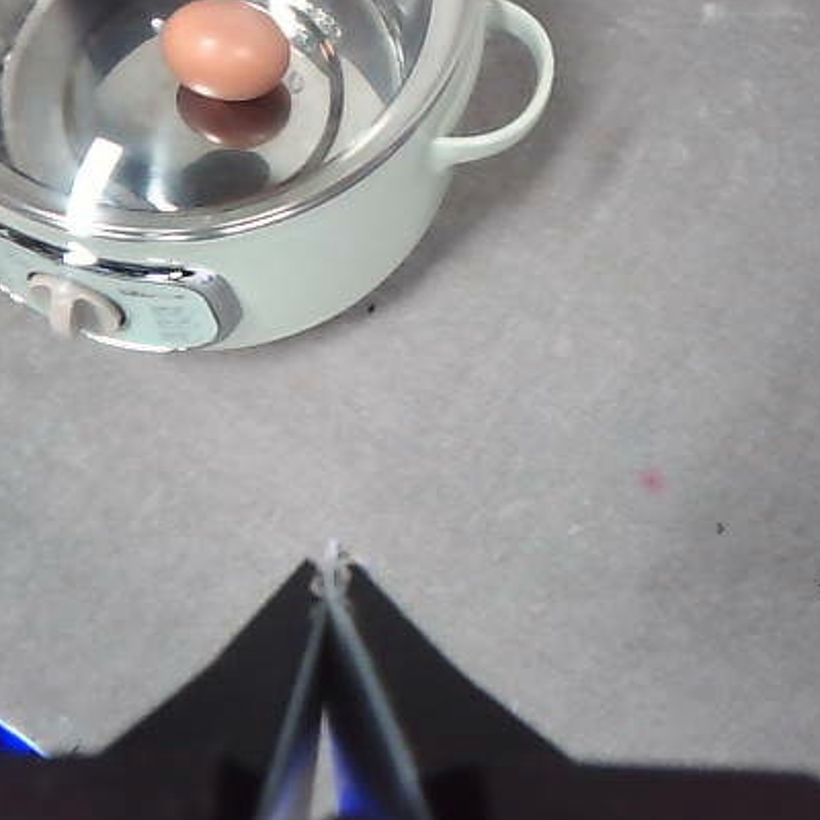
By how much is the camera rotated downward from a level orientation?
75°
